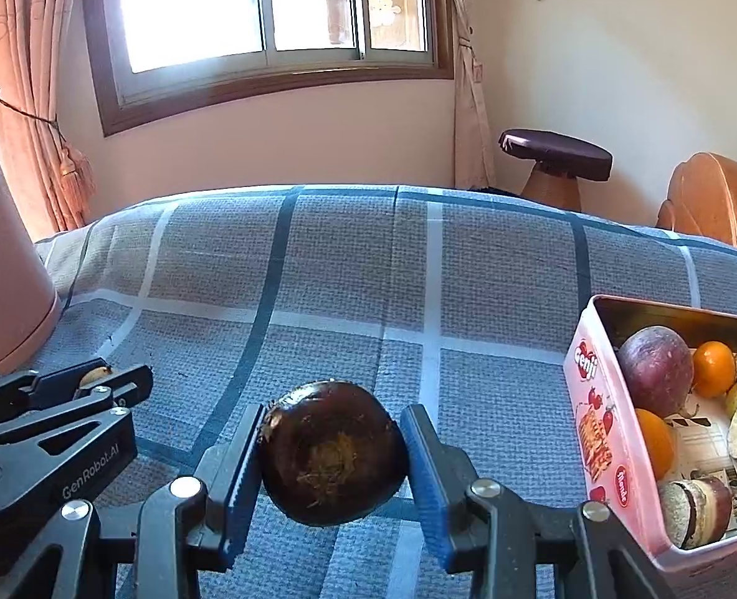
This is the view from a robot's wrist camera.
pixel <222, 543> z distance from camera = 6.0 cm
pixel <207, 126> z-depth = 99.7 cm
more distant: pixel <545, 467> or pixel <509, 367> = pixel <509, 367>
pixel <200, 506> camera distance = 6.6 cm
pixel <328, 543> vs pixel <54, 328> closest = pixel <328, 543>
Euclidean distance pixel <328, 543> to pixel <207, 126> = 116.4 cm
